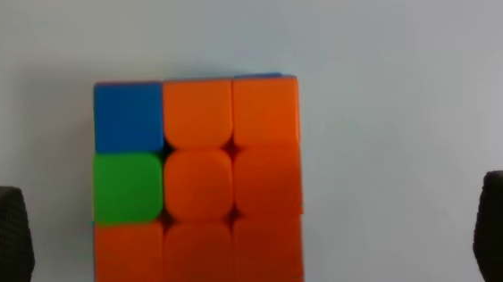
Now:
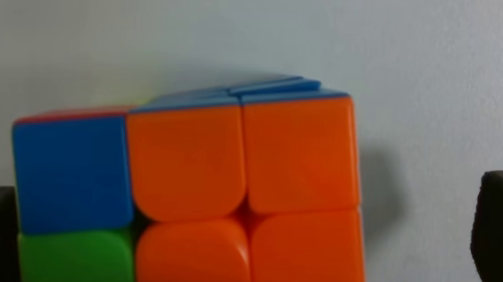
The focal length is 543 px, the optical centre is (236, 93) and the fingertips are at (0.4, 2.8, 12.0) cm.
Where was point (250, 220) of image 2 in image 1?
[234, 152]
